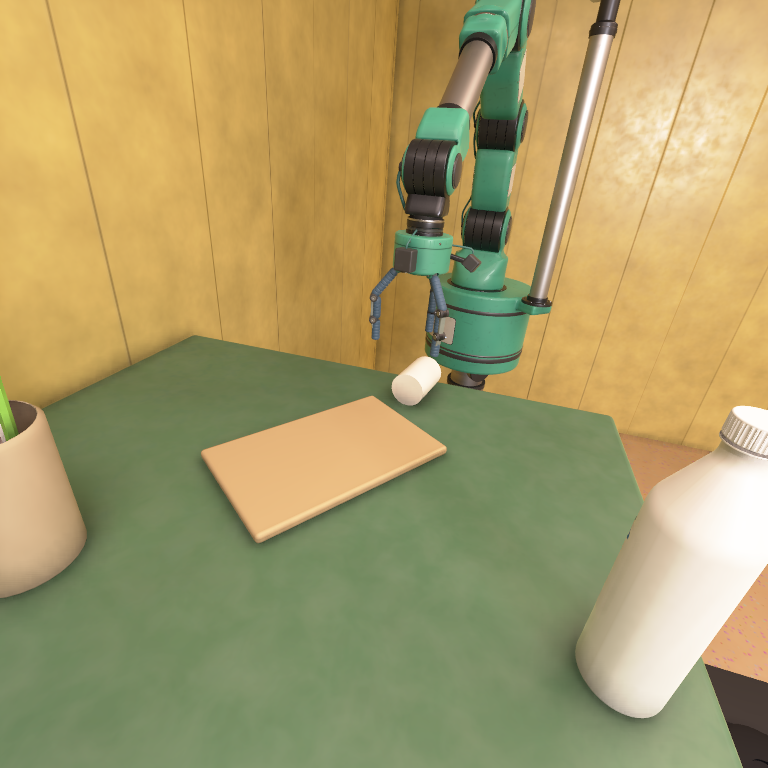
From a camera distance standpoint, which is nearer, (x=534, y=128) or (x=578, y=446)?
(x=578, y=446)

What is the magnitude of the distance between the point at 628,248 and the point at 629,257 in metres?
0.046

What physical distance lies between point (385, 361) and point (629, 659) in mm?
2481

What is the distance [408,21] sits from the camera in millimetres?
1968

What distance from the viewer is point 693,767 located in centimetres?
33.0

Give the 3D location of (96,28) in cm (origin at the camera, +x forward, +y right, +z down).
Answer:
(67.8, -46.6, -57.6)

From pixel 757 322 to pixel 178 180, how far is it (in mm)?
2594

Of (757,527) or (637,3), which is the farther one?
(637,3)

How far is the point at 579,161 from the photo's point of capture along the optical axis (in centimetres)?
107.1

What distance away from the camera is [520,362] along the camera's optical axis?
251.9 cm

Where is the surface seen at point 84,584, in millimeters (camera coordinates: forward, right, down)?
(430, -308, 206)

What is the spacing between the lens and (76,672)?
0.358m

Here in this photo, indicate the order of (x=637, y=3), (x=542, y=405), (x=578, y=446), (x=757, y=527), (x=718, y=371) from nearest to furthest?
(x=757, y=527), (x=578, y=446), (x=542, y=405), (x=637, y=3), (x=718, y=371)

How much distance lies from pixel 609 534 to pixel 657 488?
0.904 feet

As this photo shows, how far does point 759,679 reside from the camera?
130.1 cm

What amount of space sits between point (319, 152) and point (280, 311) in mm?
589

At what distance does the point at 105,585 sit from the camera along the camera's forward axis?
430mm

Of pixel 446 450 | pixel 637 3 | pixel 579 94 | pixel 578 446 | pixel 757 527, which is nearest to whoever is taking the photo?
pixel 757 527

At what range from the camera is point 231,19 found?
95.8cm

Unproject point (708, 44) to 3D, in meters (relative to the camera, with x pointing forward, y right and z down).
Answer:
(1.718, 1.333, -1.395)

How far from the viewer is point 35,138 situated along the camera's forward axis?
625mm

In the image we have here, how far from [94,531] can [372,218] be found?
2.002 metres

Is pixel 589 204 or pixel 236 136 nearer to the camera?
pixel 236 136
